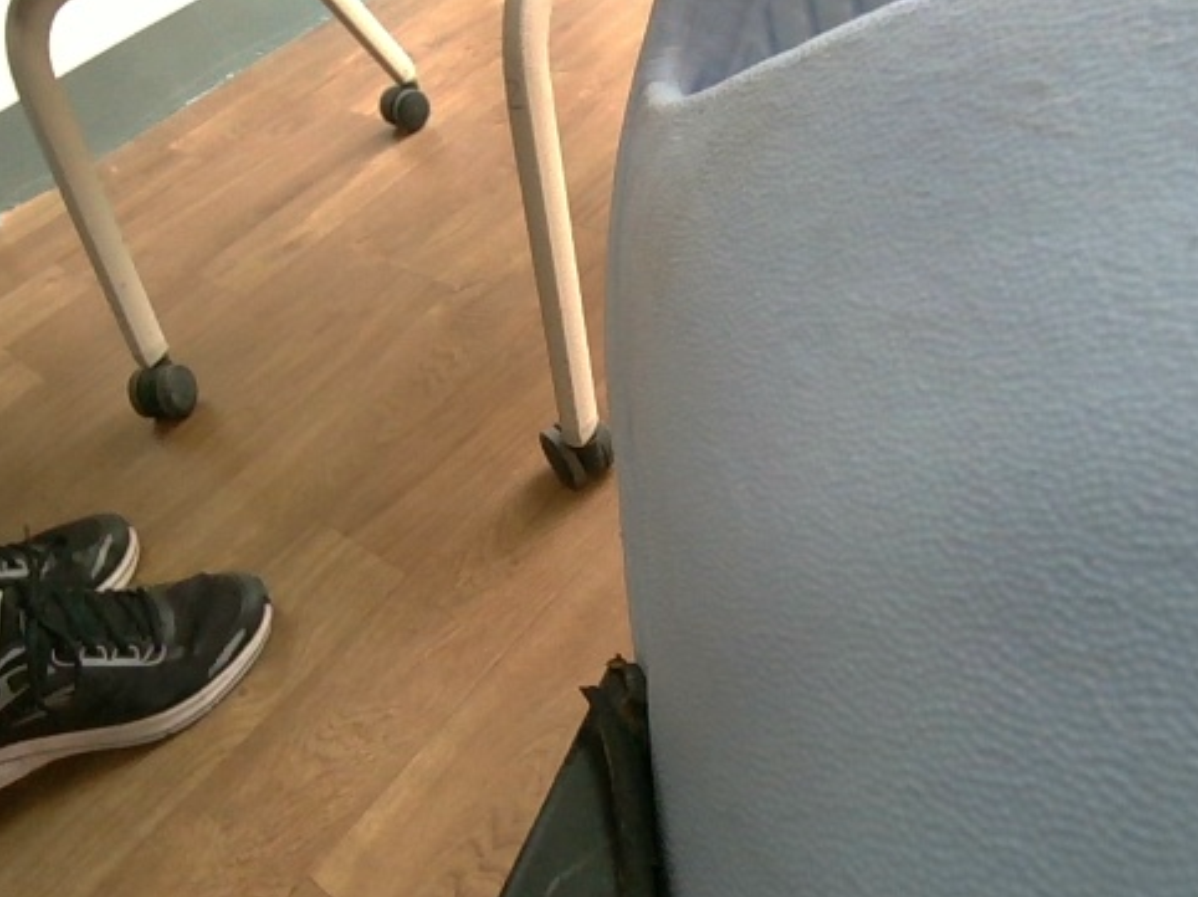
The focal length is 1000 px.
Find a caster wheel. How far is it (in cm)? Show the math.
Position in the image: (160, 388)
Opposite edges: (130, 388), (197, 388)
Apparent size = 197 - 130 = 67 px
Physical size ~ 5.6 cm
Depth = focal length * physical size / apparent size = 1000 * 5.6 / 67 = 83.6 cm
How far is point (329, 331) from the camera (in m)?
0.958
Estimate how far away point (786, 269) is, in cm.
6.7
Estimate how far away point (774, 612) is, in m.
0.068
